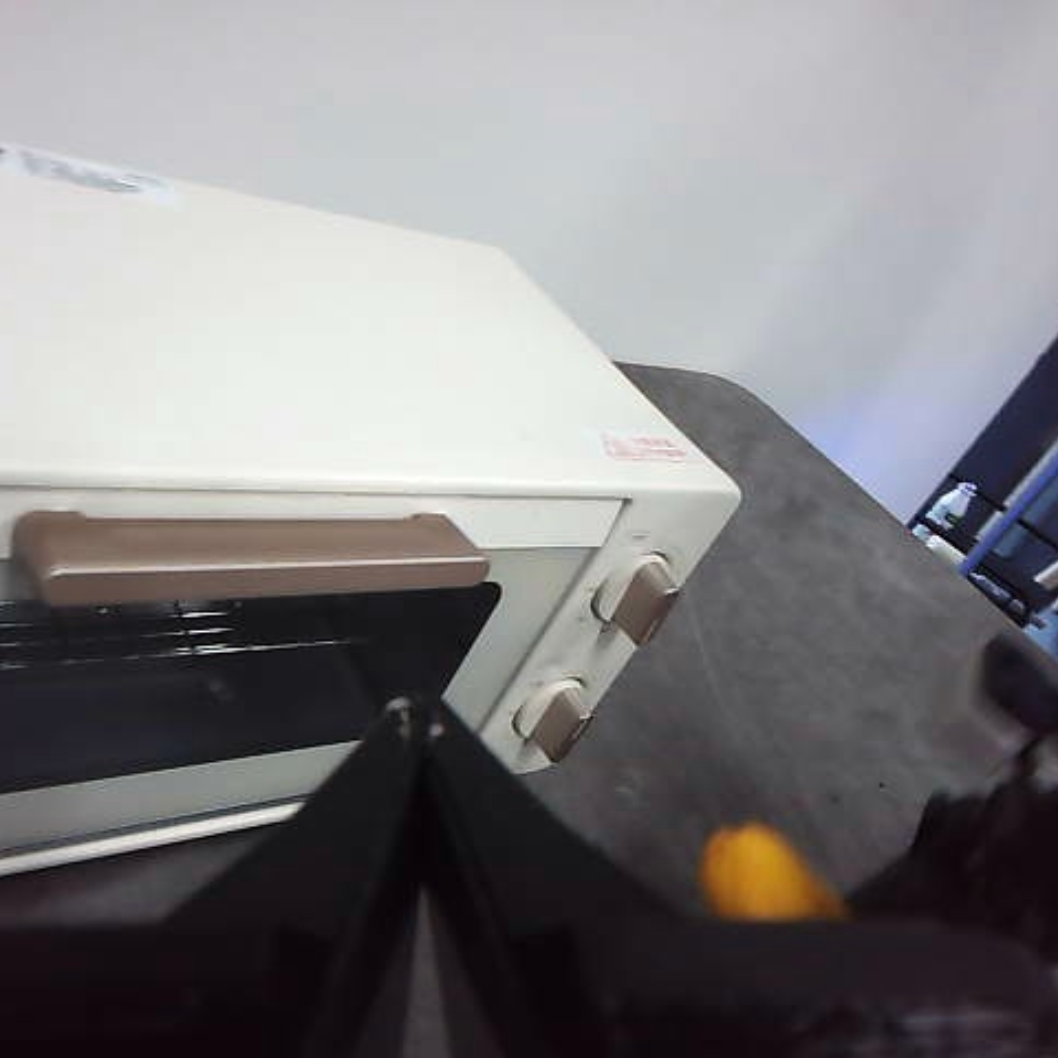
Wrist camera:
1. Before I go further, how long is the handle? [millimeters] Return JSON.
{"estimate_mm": 131}
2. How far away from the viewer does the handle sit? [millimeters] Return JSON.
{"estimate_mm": 235}
